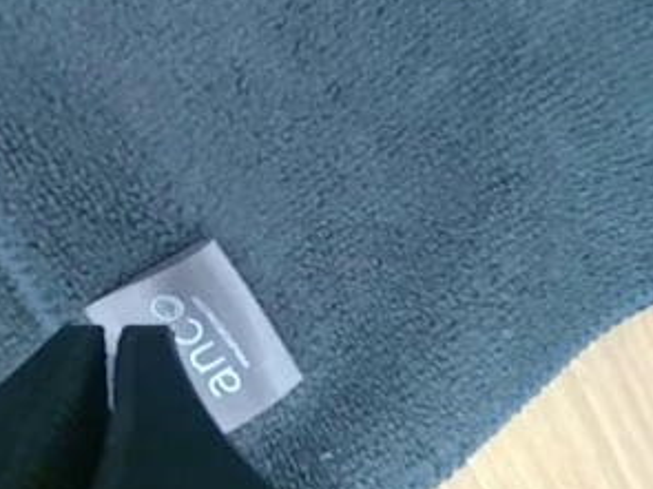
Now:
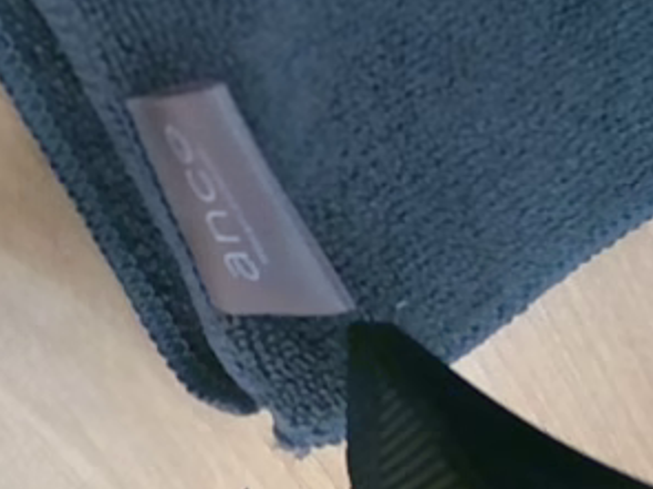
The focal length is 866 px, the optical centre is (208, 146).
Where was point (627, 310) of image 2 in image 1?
out of view
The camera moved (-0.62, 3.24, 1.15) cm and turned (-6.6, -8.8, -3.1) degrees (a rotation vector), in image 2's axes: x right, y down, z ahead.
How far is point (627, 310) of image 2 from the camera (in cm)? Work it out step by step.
Same point in image 1: out of view, so can't triangulate
Depth ≈ 16.6 cm
